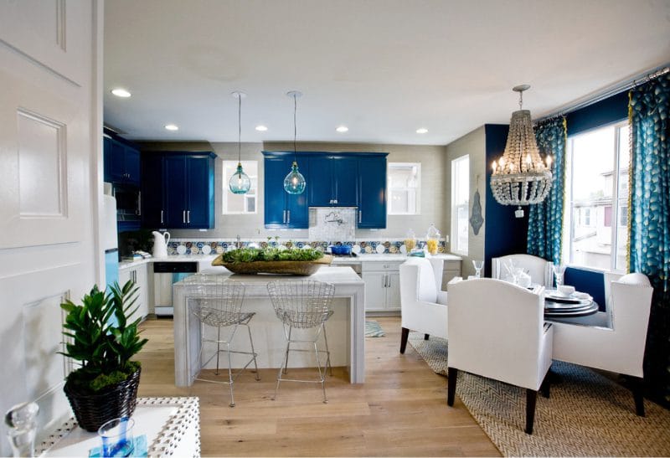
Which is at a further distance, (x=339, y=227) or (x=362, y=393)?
(x=339, y=227)

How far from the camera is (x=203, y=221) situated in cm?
512

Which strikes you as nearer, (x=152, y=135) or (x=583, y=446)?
(x=583, y=446)

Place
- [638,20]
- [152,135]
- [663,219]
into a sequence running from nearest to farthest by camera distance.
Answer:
[638,20] < [663,219] < [152,135]

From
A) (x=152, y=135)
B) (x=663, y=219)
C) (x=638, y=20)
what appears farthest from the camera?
(x=152, y=135)

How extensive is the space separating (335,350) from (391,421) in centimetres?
95

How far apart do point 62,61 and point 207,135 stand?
12.5 ft

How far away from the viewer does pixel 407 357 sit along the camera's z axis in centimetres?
350

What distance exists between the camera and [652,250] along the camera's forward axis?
2717 mm

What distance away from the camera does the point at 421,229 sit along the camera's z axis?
564cm

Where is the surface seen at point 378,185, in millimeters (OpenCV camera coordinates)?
(689, -683, 5289)

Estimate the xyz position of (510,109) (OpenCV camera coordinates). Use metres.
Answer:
(1.92, -1.31, 3.68)

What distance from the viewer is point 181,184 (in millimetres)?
5070

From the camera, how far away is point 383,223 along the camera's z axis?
5.34m

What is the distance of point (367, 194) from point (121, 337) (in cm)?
431

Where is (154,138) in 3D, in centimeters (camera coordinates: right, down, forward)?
(-272, -136, 508)

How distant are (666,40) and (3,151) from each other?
365cm

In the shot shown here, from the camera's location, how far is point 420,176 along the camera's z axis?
18.4 feet

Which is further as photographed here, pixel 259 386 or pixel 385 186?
pixel 385 186

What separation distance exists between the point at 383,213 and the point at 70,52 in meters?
4.43

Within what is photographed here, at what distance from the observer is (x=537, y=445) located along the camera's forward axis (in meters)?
2.10

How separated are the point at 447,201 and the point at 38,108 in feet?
17.1

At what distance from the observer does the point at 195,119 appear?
411 centimetres
